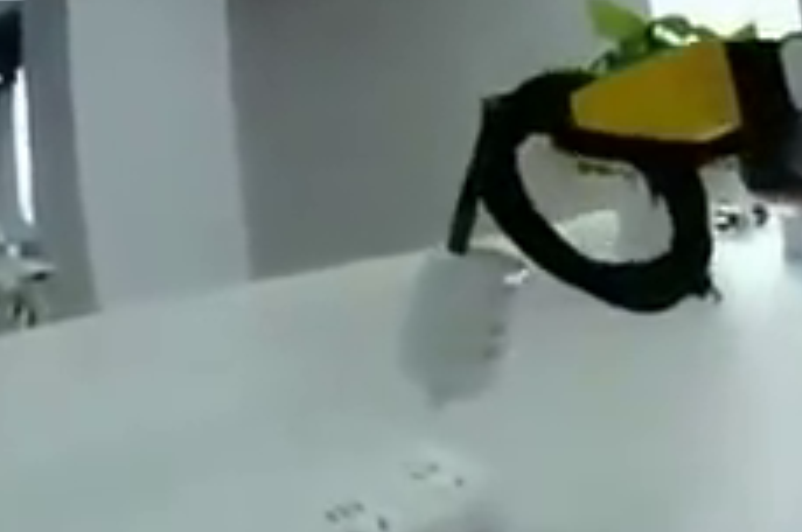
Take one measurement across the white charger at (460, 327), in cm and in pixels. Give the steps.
Real size ≈ 3.7 cm
Edges: (403, 316), (506, 337)
Size in the image = √((506 - 403)² + (337 - 316)²) = 105 px
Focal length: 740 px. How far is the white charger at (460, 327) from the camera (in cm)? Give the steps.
Depth = focal length × real size / size in the image = 740 × 3.7 / 105 = 26.1 cm
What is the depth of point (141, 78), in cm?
287.7
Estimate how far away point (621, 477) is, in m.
0.344
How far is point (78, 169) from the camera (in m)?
2.717
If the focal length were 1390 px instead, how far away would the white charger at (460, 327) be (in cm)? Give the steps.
Depth = focal length × real size / size in the image = 1390 × 3.7 / 105 = 49.0 cm
